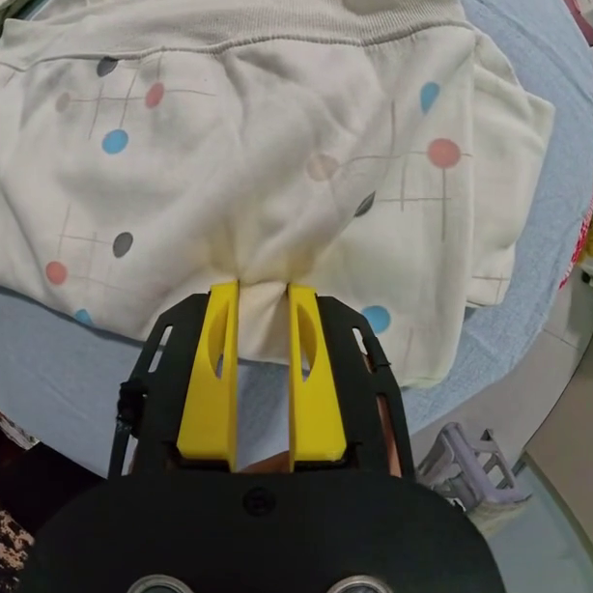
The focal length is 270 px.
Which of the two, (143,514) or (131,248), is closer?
(143,514)

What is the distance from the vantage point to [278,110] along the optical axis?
128mm

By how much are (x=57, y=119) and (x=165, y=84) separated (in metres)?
0.104

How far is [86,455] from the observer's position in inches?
9.56

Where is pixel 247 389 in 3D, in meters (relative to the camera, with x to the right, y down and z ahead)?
(-0.038, 0.074, 0.204)

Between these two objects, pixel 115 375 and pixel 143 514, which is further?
pixel 115 375

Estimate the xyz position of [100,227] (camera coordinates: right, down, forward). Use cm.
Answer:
(-14.0, -5.1, 15.8)

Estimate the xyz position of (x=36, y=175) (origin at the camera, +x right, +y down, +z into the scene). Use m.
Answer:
(-0.206, -0.100, 0.137)

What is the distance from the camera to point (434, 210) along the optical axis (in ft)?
0.494

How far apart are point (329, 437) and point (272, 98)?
0.533 feet

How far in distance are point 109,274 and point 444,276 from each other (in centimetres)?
22.7

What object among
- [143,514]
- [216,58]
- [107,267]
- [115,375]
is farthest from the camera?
[115,375]

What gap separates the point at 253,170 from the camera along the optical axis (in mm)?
137

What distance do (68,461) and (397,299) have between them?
1.597ft

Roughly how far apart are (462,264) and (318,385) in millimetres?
132

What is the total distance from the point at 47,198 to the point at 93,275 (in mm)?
78

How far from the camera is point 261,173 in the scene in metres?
0.138

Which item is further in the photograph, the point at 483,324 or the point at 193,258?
the point at 483,324

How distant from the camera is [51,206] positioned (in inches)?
5.75

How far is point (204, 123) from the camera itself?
138mm

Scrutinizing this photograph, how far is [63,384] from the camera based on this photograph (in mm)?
207

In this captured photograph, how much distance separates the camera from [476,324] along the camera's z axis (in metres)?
0.201

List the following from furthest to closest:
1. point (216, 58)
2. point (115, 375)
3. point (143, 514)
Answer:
point (115, 375), point (216, 58), point (143, 514)
